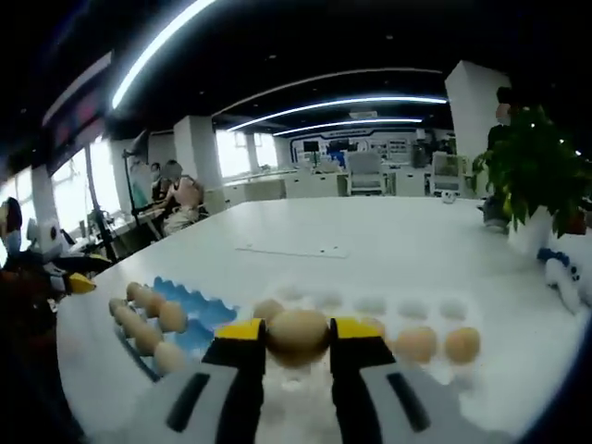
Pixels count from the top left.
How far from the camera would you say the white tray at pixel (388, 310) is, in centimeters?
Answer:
approximately 18.7 cm
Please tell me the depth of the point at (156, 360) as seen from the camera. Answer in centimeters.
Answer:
approximately 12.5 cm
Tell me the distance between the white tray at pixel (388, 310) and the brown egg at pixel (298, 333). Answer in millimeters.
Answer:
approximately 138 mm
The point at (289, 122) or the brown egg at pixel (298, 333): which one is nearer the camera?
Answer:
the brown egg at pixel (298, 333)
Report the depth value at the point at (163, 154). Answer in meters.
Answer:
approximately 3.781 m
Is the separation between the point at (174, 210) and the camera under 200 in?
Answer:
yes
